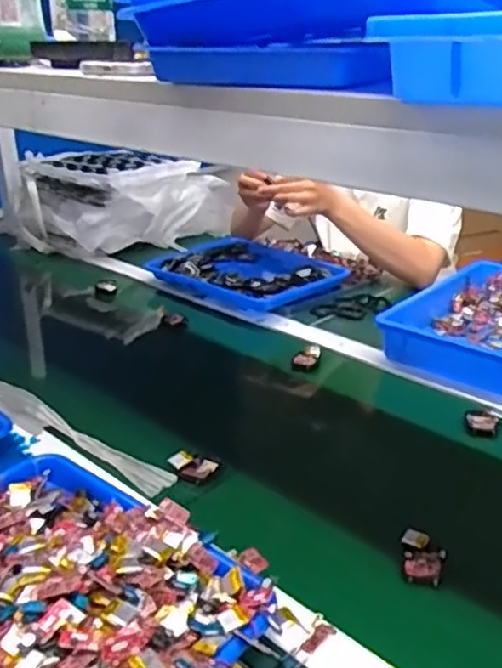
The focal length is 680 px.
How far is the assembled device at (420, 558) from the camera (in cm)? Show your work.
Endpoints: (422, 531), (422, 585)
Actual span: about 4.8 cm
Apparent span = 585 - 531 = 54 px
Depth = focal length * actual span / apparent span = 680 * 4.8 / 54 = 60.4 cm
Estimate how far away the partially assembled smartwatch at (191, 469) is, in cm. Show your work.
Endpoints: (167, 459), (216, 474)
Actual span: about 5.6 cm
Apparent span = sqrt((216 - 167)^2 + (474 - 459)^2) = 51 px
Depth = focal length * actual span / apparent span = 680 * 5.6 / 51 = 74.7 cm
